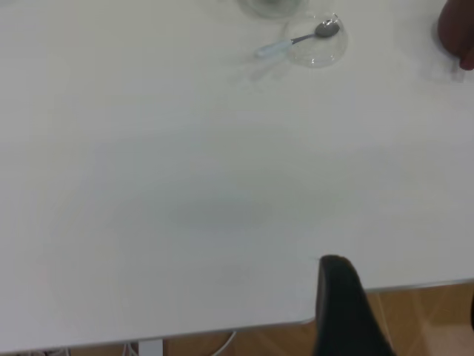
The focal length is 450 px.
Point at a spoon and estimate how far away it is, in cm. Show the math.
Location: (328, 27)
Endpoints: (255, 53), (338, 25)
Span in the image = √((338 − 255)² + (53 − 25)²) = 88 px
Real span ≈ 11.9 cm
Distance = focal length × real span ÷ span in the image = 450 × 11.9 ÷ 88 = 60.9 cm
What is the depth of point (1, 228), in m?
0.486
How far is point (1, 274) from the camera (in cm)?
46.5
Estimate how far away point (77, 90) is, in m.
0.561
